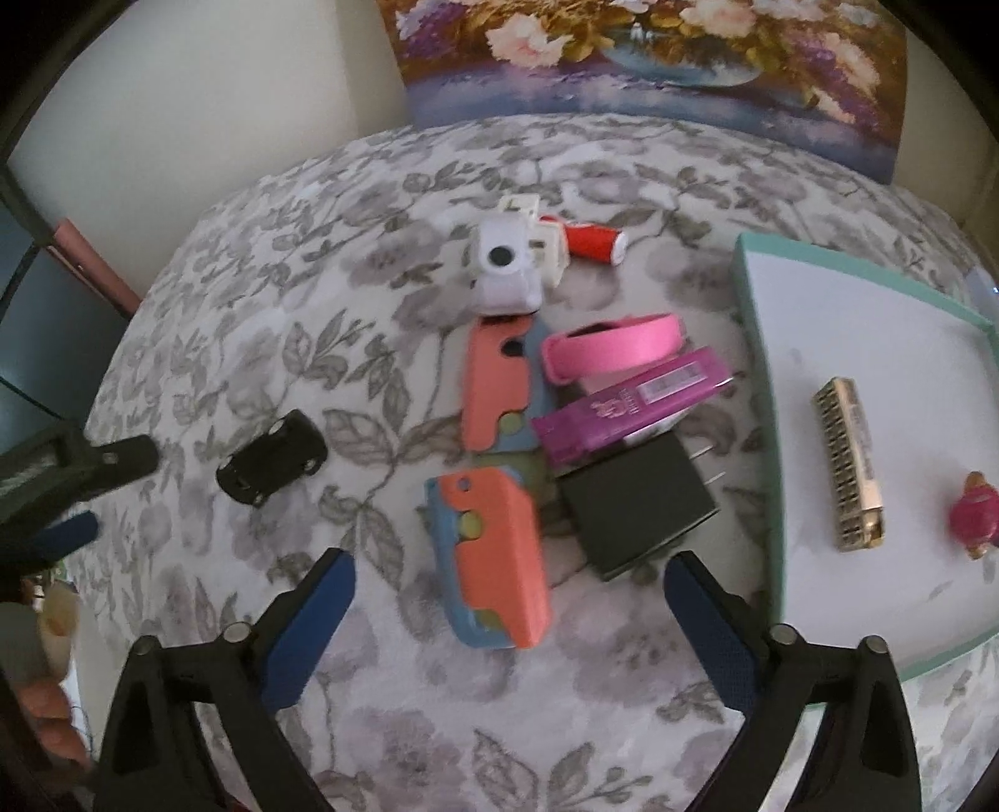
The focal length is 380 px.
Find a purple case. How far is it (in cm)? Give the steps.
Location: (630, 405)
Endpoints: (622, 381), (645, 428)
Size in pixels = sqrt((645 - 622)^2 + (428 - 381)^2) = 52 px
Actual size: about 1.9 cm
Depth = focal length * actual size / size in pixels = 380 * 1.9 / 52 = 13.9 cm
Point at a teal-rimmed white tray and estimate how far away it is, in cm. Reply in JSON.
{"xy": [799, 404], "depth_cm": 15.2}
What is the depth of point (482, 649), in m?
0.147
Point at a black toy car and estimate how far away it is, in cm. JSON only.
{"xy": [273, 457], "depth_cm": 17.9}
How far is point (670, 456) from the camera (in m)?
0.136
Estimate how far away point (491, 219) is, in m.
0.148
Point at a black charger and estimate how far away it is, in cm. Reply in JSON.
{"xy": [637, 504], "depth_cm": 13.0}
